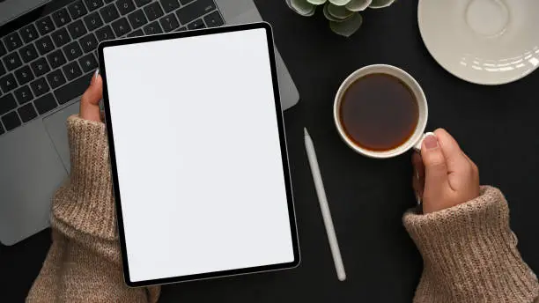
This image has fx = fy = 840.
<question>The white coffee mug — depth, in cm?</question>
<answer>86.1 centimeters</answer>
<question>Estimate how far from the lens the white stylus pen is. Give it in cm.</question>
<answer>88.7 centimeters</answer>
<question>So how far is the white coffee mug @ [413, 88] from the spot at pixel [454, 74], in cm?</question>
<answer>4.9 centimeters</answer>
